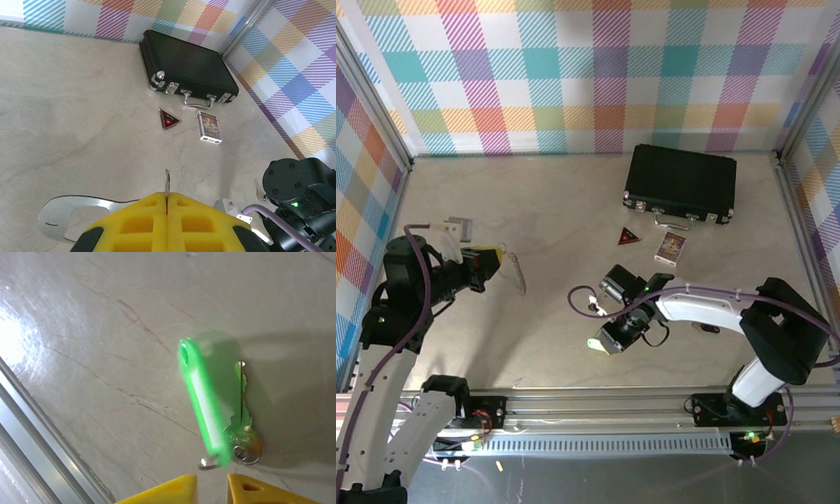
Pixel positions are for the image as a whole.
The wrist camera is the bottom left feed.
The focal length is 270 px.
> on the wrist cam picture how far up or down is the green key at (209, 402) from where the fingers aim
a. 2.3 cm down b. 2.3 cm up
b
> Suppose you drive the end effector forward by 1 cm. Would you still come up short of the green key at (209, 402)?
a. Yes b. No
a
